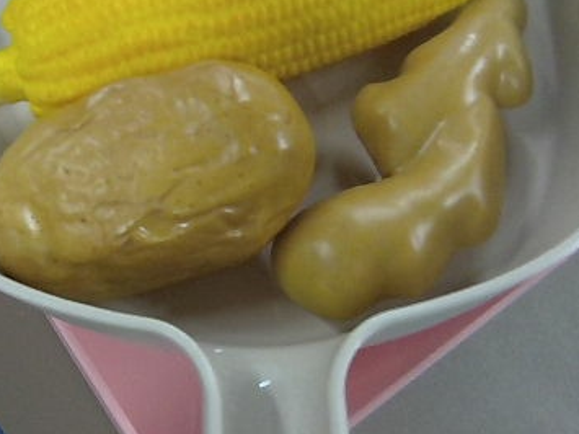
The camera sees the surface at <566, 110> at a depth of 9.0 inches.
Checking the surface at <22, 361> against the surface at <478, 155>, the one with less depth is the surface at <478, 155>.
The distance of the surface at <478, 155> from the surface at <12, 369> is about 10.5 inches.
